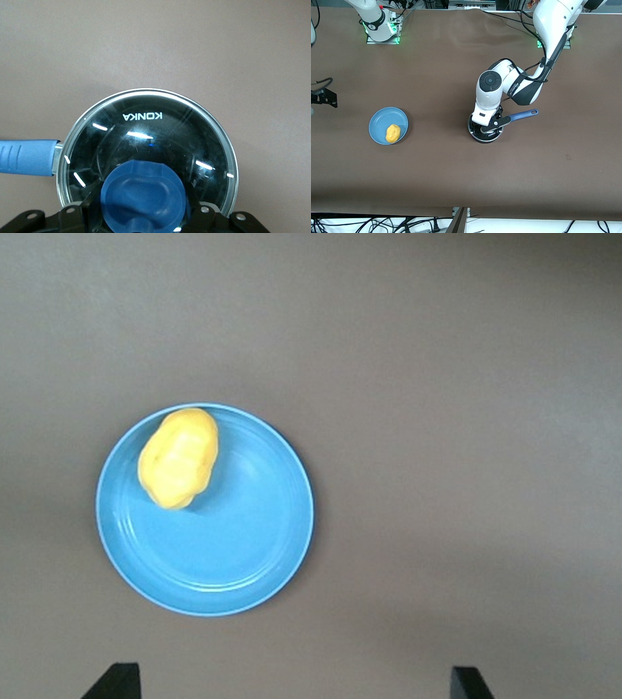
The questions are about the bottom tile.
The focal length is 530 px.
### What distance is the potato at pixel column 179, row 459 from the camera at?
around 44.6 cm

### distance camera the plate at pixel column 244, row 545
around 49.6 cm

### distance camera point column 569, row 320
around 47.7 cm

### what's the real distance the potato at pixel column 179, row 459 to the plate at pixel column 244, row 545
around 10.6 cm

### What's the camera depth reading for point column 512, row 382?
around 48.3 cm

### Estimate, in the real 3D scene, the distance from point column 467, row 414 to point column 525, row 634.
around 22.6 cm

